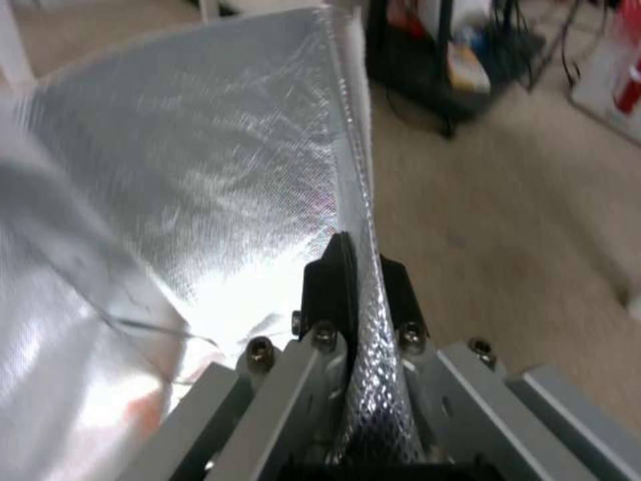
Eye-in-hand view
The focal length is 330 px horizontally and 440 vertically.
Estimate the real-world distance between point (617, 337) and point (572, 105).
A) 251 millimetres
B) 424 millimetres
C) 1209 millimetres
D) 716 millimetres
D) 716 millimetres
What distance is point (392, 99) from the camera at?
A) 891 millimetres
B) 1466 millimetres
A) 891 millimetres
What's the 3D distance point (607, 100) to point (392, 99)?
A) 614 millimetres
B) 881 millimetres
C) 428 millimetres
A) 614 millimetres
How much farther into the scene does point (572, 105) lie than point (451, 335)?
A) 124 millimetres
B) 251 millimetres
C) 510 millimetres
C) 510 millimetres
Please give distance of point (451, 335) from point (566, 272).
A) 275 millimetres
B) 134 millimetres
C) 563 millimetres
A) 275 millimetres
